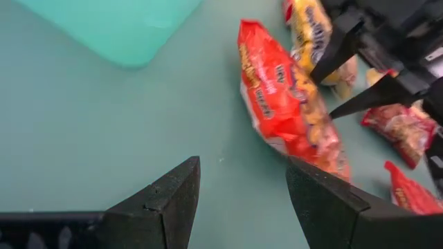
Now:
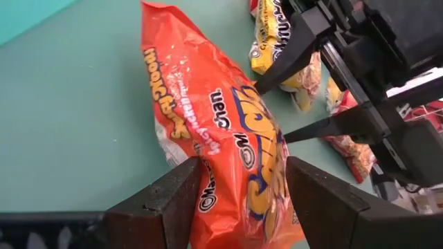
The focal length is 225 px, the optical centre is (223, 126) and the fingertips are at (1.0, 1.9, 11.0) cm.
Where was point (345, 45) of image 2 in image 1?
[373, 30]
